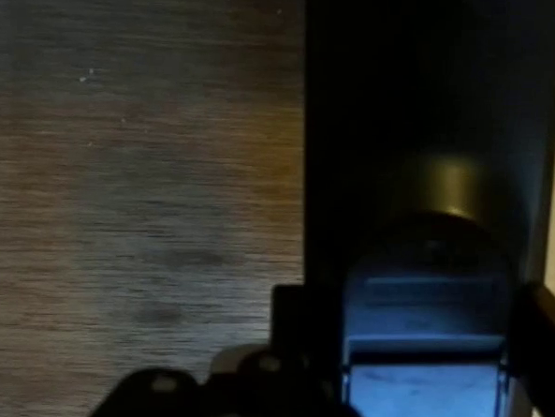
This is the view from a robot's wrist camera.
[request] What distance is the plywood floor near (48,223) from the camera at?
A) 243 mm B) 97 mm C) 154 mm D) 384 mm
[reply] A
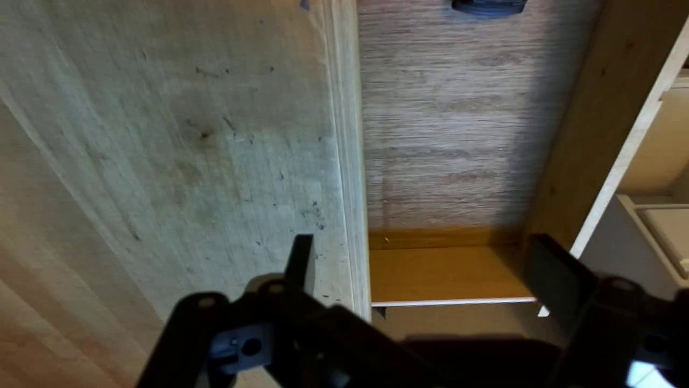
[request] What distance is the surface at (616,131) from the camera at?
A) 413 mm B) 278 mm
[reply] B
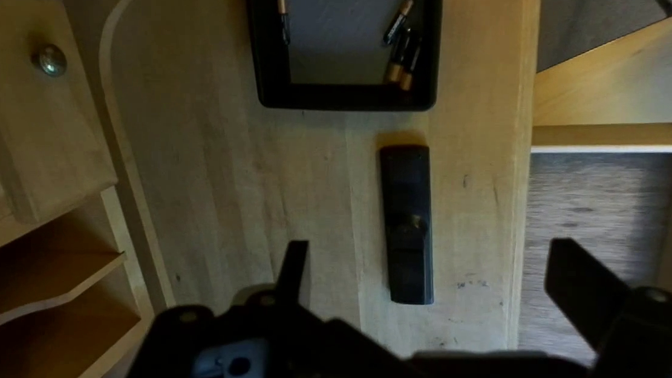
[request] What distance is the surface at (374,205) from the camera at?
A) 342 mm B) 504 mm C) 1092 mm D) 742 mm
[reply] B
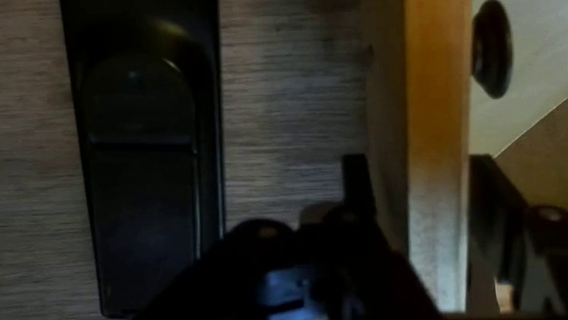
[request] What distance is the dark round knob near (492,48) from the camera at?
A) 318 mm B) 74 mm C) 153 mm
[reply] C
